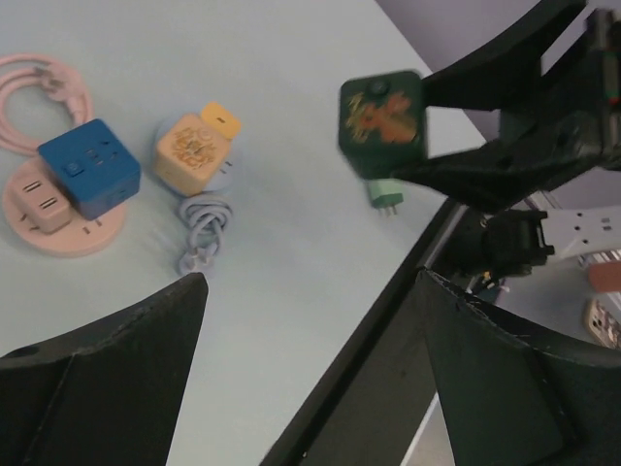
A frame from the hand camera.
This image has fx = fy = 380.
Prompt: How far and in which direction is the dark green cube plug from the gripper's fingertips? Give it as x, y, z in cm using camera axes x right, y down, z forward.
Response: 4.7, -9.2, 9.7

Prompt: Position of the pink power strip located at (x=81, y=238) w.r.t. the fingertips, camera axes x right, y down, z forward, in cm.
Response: -21.9, -1.5, 20.8

